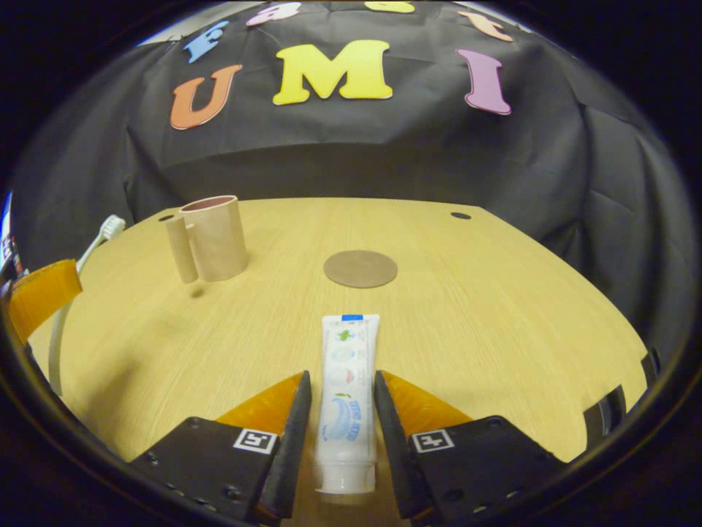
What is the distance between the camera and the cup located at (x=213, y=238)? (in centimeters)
The camera is 23.6 centimeters from the cup located at (x=213, y=238).
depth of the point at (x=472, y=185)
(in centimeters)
It's roughly 59.8 centimeters from the lens.
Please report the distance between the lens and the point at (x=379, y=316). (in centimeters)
Approximately 21.4 centimeters.
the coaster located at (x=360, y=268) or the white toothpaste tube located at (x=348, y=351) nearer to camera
The white toothpaste tube, I think.
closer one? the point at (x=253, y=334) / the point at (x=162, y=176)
The nearer one is the point at (x=253, y=334).
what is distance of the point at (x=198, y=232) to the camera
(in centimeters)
The point at (x=198, y=232) sits about 22.4 centimeters away.
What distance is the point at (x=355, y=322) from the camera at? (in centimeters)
Roughly 18.7 centimeters from the viewpoint.
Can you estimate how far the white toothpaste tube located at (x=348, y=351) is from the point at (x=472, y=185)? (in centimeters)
66.4 centimeters
